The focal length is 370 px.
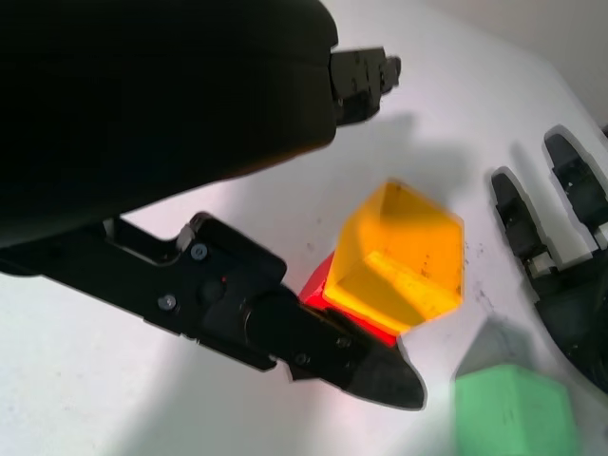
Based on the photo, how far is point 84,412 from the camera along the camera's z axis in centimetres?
16.8

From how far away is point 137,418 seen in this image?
0.579 ft

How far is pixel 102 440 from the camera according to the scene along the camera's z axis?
0.547 feet

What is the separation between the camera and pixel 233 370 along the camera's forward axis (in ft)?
0.678
